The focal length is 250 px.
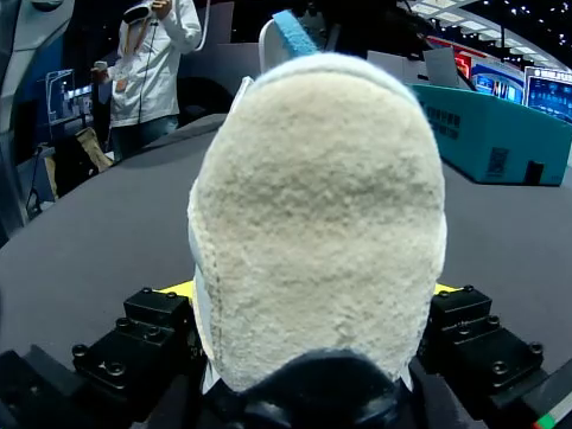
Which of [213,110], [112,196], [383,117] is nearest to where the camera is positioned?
[383,117]

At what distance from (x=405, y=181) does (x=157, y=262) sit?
18.0 centimetres

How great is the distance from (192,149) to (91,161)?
165.0cm

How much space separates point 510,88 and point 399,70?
5.00 metres

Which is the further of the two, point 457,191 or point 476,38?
point 476,38

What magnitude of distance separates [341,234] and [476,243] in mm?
211

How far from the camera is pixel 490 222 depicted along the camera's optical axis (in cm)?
21.1

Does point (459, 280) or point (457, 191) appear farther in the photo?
point (457, 191)

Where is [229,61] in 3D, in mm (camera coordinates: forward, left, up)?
(2112, 591, 1491)

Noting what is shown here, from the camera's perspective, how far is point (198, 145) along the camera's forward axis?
0.47 metres

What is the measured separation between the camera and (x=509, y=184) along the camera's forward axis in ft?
0.98

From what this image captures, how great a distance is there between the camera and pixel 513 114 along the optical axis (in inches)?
9.48

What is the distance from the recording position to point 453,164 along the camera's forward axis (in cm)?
37.0

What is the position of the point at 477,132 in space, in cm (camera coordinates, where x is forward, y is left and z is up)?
(29.1, -29.6, 12.1)

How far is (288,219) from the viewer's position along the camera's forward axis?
0.173 ft

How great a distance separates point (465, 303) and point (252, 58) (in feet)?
8.46

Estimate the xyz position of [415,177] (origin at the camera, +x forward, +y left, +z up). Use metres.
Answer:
(0.051, -0.029, 0.008)

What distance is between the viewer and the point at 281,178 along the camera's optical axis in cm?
5.1

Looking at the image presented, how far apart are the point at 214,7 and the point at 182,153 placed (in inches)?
102.86

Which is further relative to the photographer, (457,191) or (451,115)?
(451,115)

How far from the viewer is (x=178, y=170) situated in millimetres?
343

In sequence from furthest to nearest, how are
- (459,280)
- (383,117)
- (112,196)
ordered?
(112,196) → (459,280) → (383,117)

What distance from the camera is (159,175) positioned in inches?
12.82
